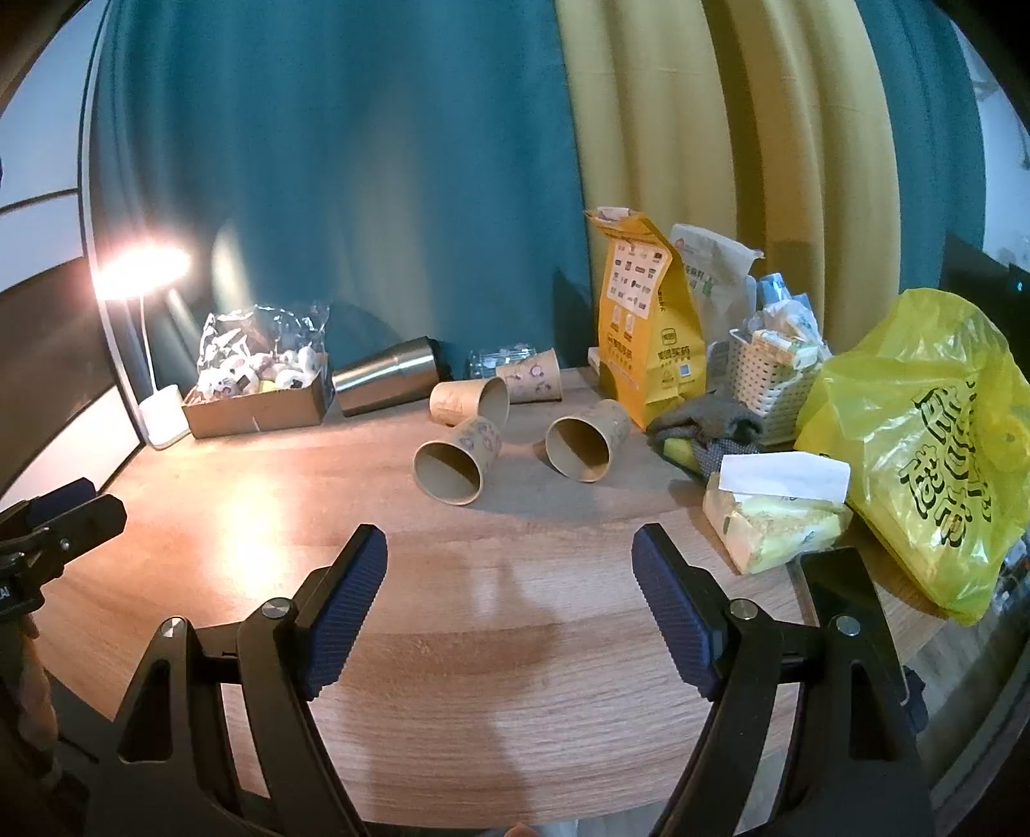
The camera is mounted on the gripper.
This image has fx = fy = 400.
The width across the steel tumbler works out to 8.3 cm.
In the comparison between the wooden table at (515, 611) and the steel tumbler, the closer to the camera is the wooden table.
The orange bag is at a depth of 41.3 cm.
